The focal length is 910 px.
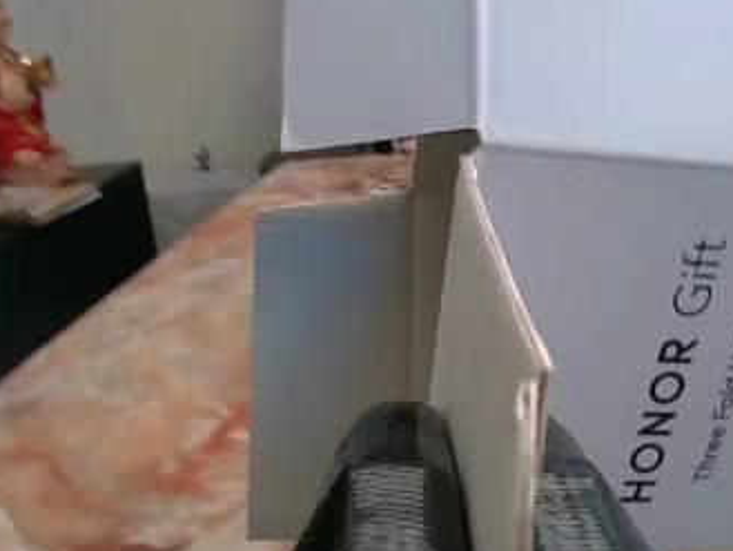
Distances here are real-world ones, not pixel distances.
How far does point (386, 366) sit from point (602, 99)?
0.046m

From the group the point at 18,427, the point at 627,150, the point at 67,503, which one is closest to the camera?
the point at 627,150

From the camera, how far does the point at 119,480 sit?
44.4cm

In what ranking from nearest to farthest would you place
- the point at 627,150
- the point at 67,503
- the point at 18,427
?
the point at 627,150 → the point at 67,503 → the point at 18,427

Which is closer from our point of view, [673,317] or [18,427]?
[673,317]

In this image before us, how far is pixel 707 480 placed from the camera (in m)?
0.122

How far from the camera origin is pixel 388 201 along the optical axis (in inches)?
4.64

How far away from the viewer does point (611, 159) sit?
0.102m

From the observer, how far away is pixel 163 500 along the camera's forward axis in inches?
16.55

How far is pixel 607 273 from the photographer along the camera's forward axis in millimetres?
107

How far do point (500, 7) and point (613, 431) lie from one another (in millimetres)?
55

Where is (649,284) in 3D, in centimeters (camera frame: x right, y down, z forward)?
(3.4, 0.1, 10.8)

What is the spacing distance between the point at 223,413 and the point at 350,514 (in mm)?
446

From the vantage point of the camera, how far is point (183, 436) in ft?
1.589

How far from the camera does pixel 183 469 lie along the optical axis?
0.449 m

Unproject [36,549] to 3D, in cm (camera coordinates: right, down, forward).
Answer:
(-14.7, 12.2, 39.3)

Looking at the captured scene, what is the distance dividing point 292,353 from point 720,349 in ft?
0.193

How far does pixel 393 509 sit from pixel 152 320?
63.2cm

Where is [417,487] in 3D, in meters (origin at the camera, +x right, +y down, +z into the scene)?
(0.004, 0.017, 0.073)

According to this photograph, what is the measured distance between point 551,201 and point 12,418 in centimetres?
49.0

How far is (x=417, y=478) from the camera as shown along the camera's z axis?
74mm

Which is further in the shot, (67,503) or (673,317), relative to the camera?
(67,503)
